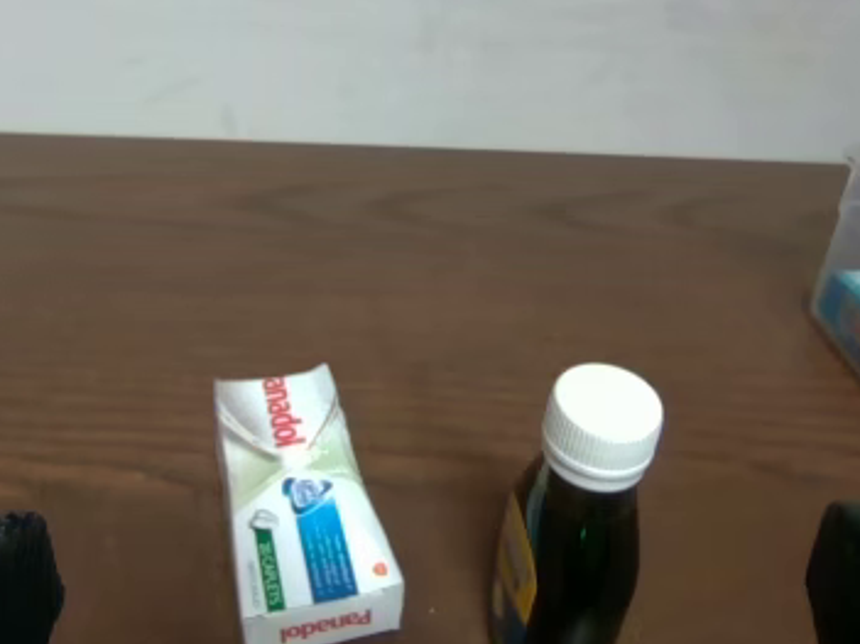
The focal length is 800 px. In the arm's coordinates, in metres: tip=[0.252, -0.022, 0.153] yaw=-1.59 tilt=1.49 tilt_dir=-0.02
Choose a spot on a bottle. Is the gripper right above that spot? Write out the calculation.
Bottle: at (564, 581)
Where the gripper would land: below the picture
Offset right in the picture: about 0.053 m
Offset up in the picture: about 0.080 m
Picture right, in the arm's axes = (cos(yaw), sin(yaw)) = (cos(-1.59), sin(-1.59)) = (-0.019, -1.000)
Picture up, in the arm's axes = (-sin(yaw), cos(yaw)) = (1.000, -0.019)
Move = offset right * picture right + offset up * picture up = 0.053 * (-0.019, -1.000) + 0.080 * (1.000, -0.019) = (0.079, -0.055) m
New position = tip + move = (0.252, -0.022) + (0.079, -0.055) = (0.331, -0.077) m
Length of the move = sqrt(0.079^2 + (-0.055)^2) = 0.096 m
Lined up (within 0.02 m)? 0.096 >= 0.02, so no
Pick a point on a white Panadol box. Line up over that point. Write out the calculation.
White Panadol box: at (319, 581)
Where the gripper would land: below the picture
Offset right in the picture: about -0.016 m
Offset up in the picture: about 0.098 m
Picture right, in the arm's axes = (cos(yaw), sin(yaw)) = (cos(-1.59), sin(-1.59)) = (-0.019, -1.000)
Picture up, in the arm's axes = (-sin(yaw), cos(yaw)) = (1.000, -0.019)
Move = offset right * picture right + offset up * picture up = -0.016 * (-0.019, -1.000) + 0.098 * (1.000, -0.019) = (0.098, 0.014) m
New position = tip + move = (0.252, -0.022) + (0.098, 0.014) = (0.350, -0.008) m
Length of the move = sqrt(0.098^2 + 0.014^2) = 0.099 m
Lined up before moving (within 0.02 m)? 0.099 >= 0.02, so no
